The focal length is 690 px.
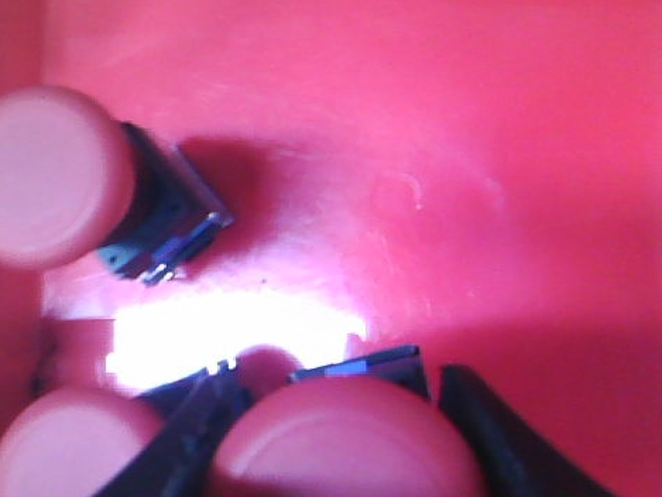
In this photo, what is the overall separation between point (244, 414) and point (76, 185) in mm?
71

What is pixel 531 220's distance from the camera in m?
0.204

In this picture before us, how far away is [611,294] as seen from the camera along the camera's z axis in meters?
0.200

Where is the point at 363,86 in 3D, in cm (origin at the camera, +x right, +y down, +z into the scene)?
(1.0, -5.0, 21.4)

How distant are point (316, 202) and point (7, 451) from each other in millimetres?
109

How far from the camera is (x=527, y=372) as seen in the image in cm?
20.1

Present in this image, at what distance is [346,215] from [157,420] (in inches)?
3.67

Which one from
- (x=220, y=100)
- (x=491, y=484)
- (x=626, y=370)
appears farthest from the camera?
(x=220, y=100)

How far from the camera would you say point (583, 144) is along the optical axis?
20.4 cm

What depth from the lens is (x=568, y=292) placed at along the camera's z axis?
20.1cm

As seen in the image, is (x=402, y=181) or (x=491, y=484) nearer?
(x=491, y=484)

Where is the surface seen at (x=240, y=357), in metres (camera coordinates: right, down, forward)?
(-0.027, 0.033, 0.211)

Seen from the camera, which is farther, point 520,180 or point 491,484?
point 520,180

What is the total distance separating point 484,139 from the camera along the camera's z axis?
208 mm

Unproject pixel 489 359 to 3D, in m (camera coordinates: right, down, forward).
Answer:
(0.046, 0.032, 0.202)

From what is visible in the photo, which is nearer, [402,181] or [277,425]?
[277,425]

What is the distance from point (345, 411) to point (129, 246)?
106 millimetres

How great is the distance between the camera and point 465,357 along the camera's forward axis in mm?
203

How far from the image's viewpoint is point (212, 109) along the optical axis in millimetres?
219

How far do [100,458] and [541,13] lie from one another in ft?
0.562

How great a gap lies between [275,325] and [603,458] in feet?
0.329

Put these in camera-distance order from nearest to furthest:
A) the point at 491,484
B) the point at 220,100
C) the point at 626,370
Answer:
the point at 491,484 → the point at 626,370 → the point at 220,100

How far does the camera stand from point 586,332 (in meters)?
0.200
